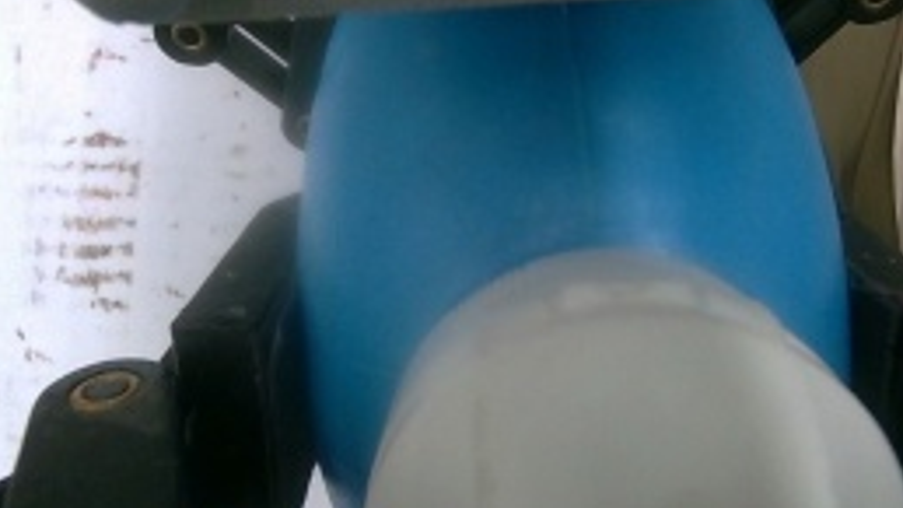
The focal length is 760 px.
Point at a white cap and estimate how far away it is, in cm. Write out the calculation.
Pixel: (635, 464)
Opposite edges: (386, 432), (876, 432)
Size in pixels = 876 − 386 = 490 px
Actual size ≈ 3.5 cm
Depth = focal length × actual size ÷ size in pixels = 760 × 3.5 ÷ 490 = 5.4 cm
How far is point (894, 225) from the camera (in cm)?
44.3
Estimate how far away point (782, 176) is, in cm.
7.6
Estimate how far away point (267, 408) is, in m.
0.07
